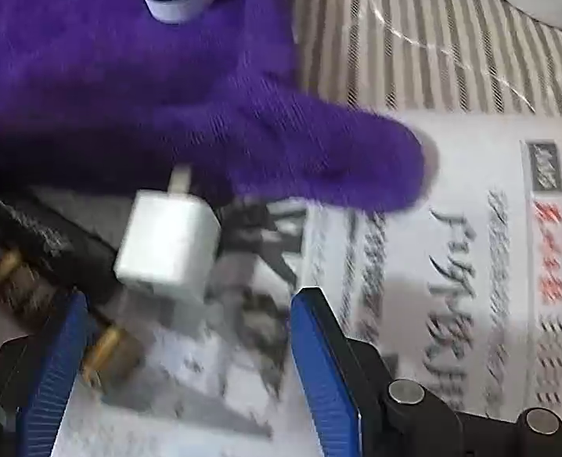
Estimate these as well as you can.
Which one is closer to the lens, the spot at column 95, row 206 or the spot at column 189, row 453, in this image?
Answer: The spot at column 189, row 453.
How far is the spot at column 422, row 214 located from the spot at column 422, row 376?
Answer: 2.1 in.
Quick one: how much further out is the spot at column 344, row 16 than the spot at column 536, row 166?
Answer: 2.1 in.
Straight-line distance, the spot at column 161, row 406 to the spot at column 536, row 166?
Answer: 6.0 in.
What distance separates the spot at column 422, row 214 from the camera?
Answer: 6.4 in.
Find the depth of the spot at column 161, row 406.
Answer: 5.9 in.
